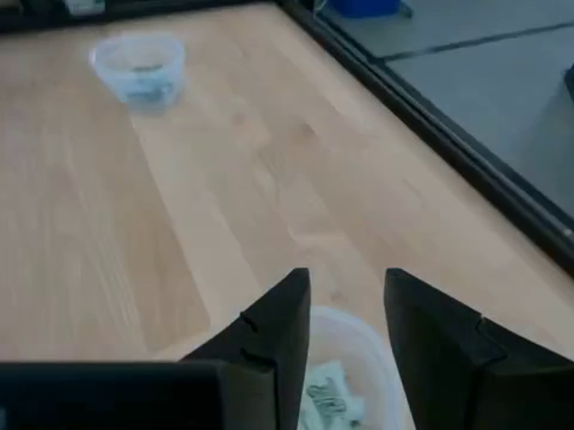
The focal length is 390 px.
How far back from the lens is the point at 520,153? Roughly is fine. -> approximately 1.81 m
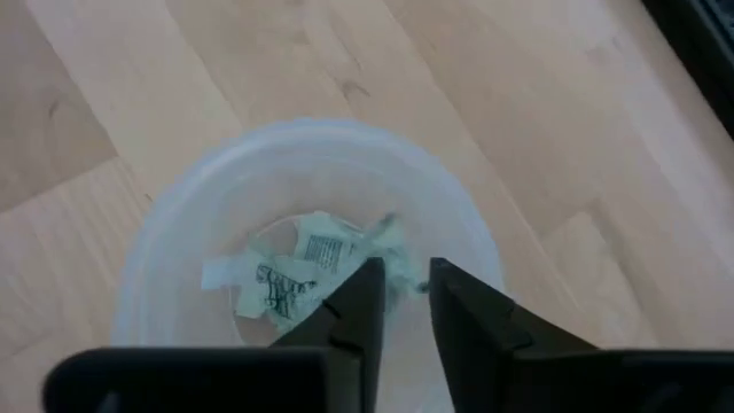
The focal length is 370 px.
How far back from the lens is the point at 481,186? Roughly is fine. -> approximately 0.19 m
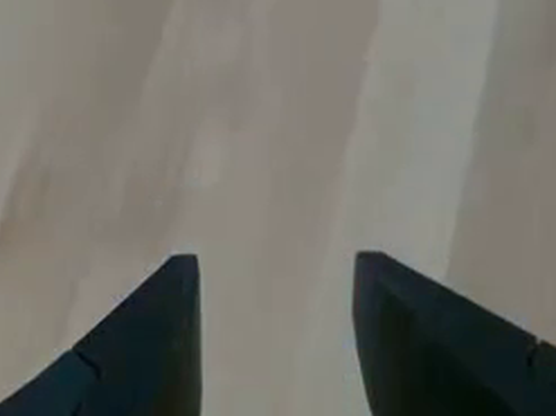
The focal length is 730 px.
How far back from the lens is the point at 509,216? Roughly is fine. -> approximately 0.28 m
